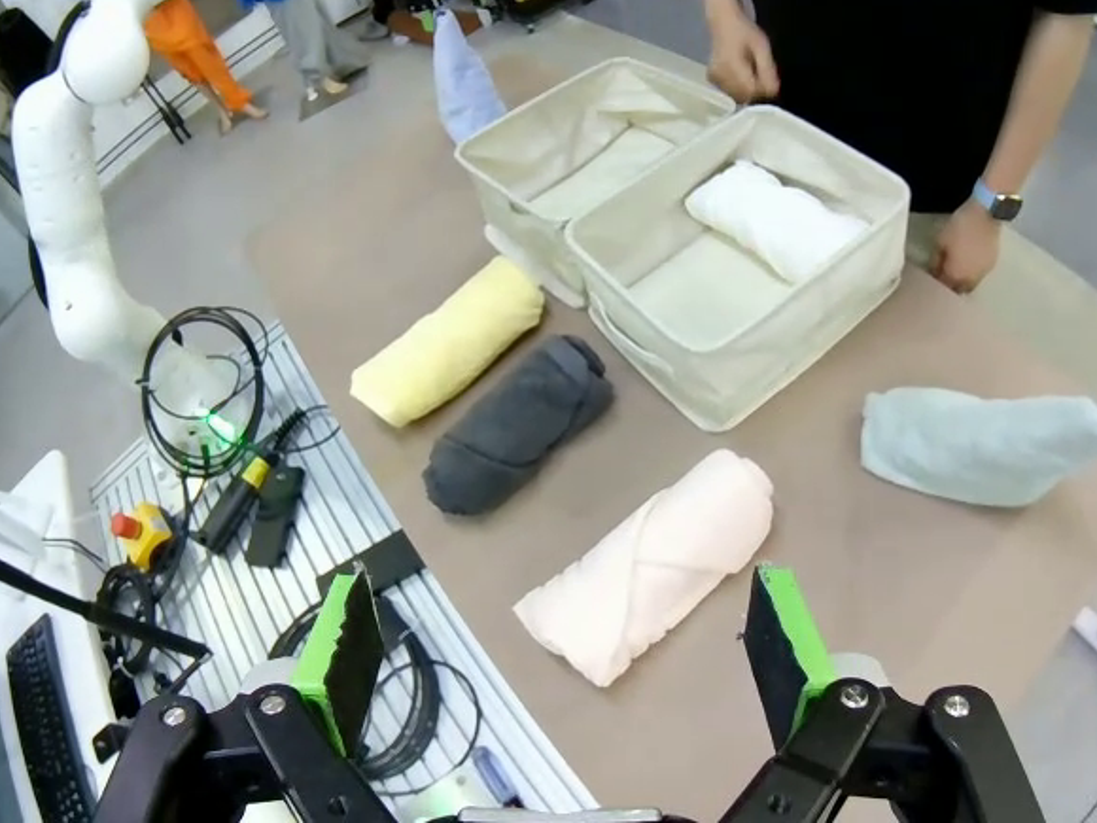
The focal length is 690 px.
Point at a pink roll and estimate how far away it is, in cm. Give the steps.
Pixel: (617, 600)
Opposite edges: (553, 651), (765, 474)
Apparent size = √((765 − 553)² + (651 − 474)²) = 276 px
Actual size ≈ 22.0 cm
Depth = focal length × actual size / apparent size = 690 × 22.0 / 276 = 55.0 cm
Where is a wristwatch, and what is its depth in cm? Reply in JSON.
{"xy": [1005, 207], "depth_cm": 63.9}
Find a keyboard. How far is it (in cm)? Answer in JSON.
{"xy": [33, 663], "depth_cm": 77.8}
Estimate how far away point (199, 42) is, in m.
2.791
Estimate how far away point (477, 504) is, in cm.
62.7
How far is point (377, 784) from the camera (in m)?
0.669
